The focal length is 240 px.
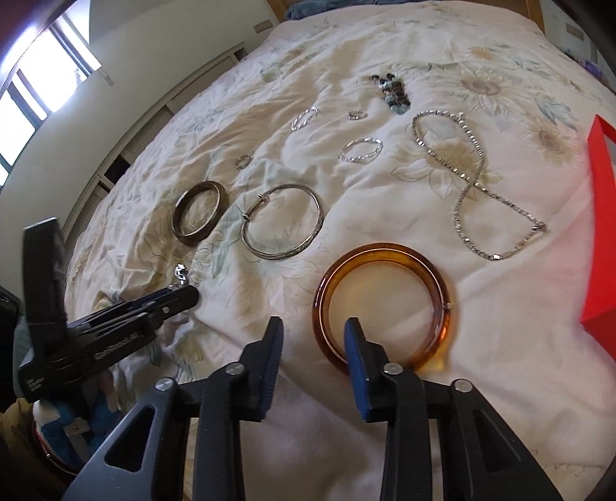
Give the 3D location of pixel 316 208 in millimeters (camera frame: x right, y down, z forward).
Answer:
(2, -41, 177)

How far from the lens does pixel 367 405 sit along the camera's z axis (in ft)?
0.203

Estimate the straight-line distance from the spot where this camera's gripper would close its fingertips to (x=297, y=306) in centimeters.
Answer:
1.7

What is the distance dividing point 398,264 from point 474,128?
0.149m

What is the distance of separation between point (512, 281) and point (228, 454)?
0.148m

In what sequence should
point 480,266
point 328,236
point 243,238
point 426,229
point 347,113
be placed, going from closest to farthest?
point 480,266 < point 426,229 < point 328,236 < point 243,238 < point 347,113

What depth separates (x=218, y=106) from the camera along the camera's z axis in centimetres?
37.1

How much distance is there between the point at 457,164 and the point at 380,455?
0.192m

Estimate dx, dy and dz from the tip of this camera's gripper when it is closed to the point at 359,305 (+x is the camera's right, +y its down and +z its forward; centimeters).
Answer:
(2.5, -1.2, 0.2)

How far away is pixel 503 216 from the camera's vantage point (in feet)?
0.374

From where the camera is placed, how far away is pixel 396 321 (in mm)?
121

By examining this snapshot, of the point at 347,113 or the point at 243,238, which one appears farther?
the point at 347,113

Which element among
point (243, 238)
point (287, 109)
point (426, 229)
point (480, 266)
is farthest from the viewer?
point (287, 109)

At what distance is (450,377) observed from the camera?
0.309ft

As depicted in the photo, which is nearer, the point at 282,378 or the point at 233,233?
the point at 282,378

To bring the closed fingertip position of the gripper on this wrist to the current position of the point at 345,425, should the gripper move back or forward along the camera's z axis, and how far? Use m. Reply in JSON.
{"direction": "back", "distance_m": 0.030}

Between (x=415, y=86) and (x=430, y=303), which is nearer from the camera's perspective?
(x=430, y=303)

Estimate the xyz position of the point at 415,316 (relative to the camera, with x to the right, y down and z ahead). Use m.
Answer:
(0.055, 0.029, 0.118)

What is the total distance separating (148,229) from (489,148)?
0.352m

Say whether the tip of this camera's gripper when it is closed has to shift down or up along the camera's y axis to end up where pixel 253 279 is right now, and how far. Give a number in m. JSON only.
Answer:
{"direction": "up", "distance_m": 0.025}

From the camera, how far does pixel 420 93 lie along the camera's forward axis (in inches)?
7.40

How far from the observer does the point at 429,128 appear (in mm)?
163

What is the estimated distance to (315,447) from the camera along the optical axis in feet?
0.313

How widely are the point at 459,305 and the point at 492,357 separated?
0.114 feet

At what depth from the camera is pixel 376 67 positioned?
0.259 m

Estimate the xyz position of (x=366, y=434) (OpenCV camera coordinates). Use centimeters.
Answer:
(2.6, 8.6, 9.4)
